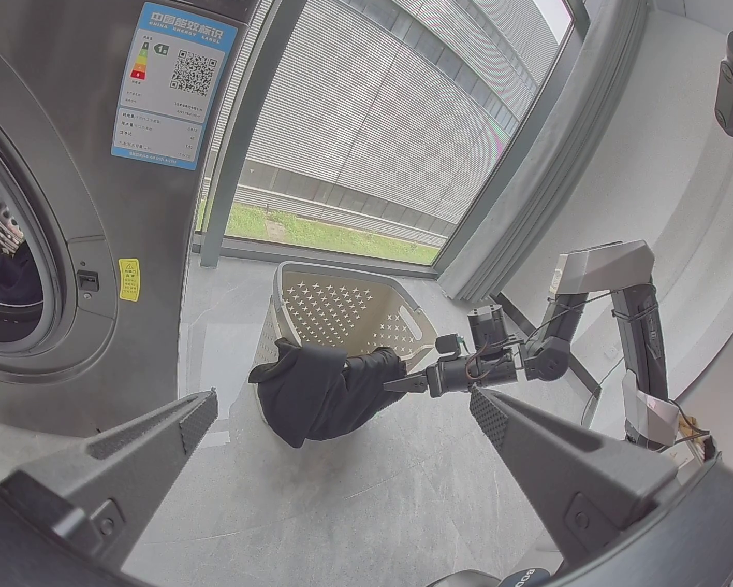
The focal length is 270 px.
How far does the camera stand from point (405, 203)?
1358mm

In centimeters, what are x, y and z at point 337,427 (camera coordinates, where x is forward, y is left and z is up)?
(57.6, 6.1, -30.1)

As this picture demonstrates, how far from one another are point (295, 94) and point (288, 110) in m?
0.061

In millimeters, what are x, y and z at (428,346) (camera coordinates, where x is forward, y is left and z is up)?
(596, -139, -118)

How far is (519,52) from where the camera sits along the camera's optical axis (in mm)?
964

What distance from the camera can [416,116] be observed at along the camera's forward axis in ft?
3.286

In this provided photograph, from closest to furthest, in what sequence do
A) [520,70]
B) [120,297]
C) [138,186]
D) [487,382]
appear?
[138,186]
[120,297]
[487,382]
[520,70]

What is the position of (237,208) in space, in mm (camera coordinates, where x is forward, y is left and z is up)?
(946, 507, 328)

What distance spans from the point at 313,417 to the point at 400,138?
1102 mm

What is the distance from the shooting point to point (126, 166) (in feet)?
0.447

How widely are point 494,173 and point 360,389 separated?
1567mm

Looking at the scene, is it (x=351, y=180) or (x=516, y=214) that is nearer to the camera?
(x=351, y=180)

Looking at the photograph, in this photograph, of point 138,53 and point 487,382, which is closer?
point 138,53

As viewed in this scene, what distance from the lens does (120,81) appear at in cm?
9.6

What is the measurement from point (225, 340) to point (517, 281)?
201.3 centimetres

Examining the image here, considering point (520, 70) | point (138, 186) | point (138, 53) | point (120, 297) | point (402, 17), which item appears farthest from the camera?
point (520, 70)

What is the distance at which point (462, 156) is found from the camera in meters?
1.299

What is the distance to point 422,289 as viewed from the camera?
65.94 inches

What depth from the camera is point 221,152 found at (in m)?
0.687

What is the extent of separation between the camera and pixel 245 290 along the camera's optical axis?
3.049ft

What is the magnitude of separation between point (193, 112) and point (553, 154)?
1672 mm

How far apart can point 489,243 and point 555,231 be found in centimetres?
72.7

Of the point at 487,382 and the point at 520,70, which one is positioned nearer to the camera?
the point at 487,382
